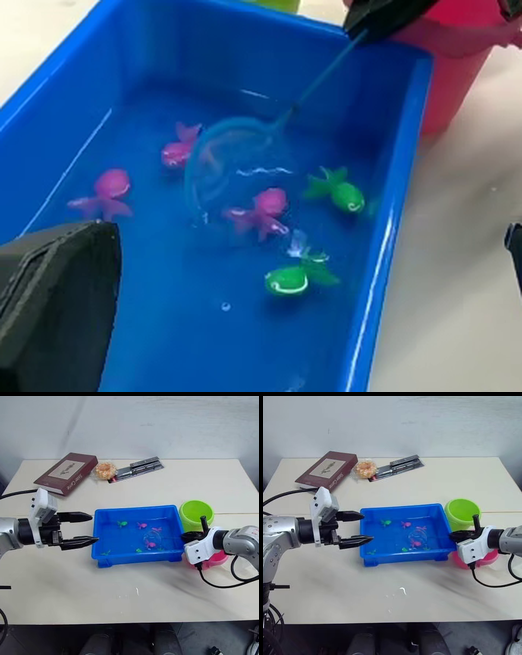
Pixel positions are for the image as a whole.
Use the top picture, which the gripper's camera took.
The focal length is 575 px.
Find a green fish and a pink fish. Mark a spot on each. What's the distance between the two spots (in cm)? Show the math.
Green fish: at (302, 279), depth ≈ 29.5 cm
Pink fish: at (260, 213), depth ≈ 31.6 cm
Offset in the image plane ≈ 4.2 cm
Depth offset = 31.6 − 29.5 = 2.1 cm
Total distance = √(offset in the image plane² + depth offset²) = √(4.2² + 2.1²) = 4.7 cm
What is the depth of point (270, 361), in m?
0.272
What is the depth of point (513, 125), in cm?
41.1
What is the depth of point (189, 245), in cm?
30.1
